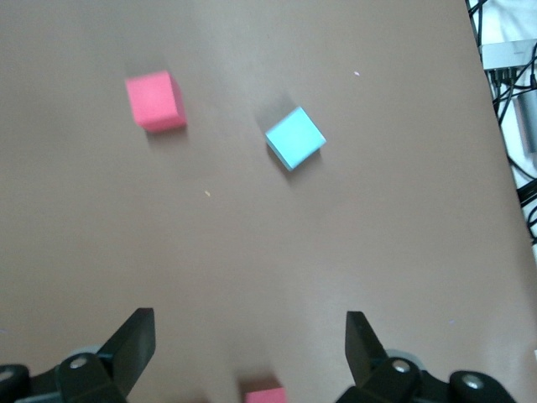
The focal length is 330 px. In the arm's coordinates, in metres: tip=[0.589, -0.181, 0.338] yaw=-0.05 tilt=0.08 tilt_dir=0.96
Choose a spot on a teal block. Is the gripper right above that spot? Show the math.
Teal block: at (295, 138)
Where the gripper would land: (256, 239)
Offset right in the picture ≈ 0.057 m
Offset up in the picture ≈ 0.146 m
Picture right, in the arm's axes = (cos(yaw), sin(yaw)) = (cos(-0.05), sin(-0.05)) = (0.999, -0.050)
Picture up, in the arm's axes = (-sin(yaw), cos(yaw)) = (0.050, 0.999)
Move = offset right × picture right + offset up × picture up = 0.057 × (0.999, -0.050) + 0.146 × (0.050, 0.999) = (0.064, 0.143) m
Target = tip + move = (0.589, -0.181) + (0.064, 0.143) = (0.653, -0.038) m
Length of the move = √(0.064² + 0.143²) = 0.157 m
Lined up (within 0.02 m)? 0.157 ≥ 0.02, so no
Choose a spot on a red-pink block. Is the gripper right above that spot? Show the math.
Red-pink block: at (155, 98)
Where the gripper would land: (256, 239)
Offset right in the picture ≈ -0.131 m
Offset up in the picture ≈ 0.203 m
Picture right, in the arm's axes = (cos(yaw), sin(yaw)) = (cos(-0.05), sin(-0.05)) = (0.999, -0.050)
Picture up, in the arm's axes = (-sin(yaw), cos(yaw)) = (0.050, 0.999)
Move = offset right × picture right + offset up × picture up = -0.131 × (0.999, -0.050) + 0.203 × (0.050, 0.999) = (-0.121, 0.209) m
Target = tip + move = (0.589, -0.181) + (-0.121, 0.209) = (0.468, 0.028) m
Length of the move = √((-0.121)² + 0.209²) = 0.241 m
Lined up (within 0.02 m)? 0.241 ≥ 0.02, so no
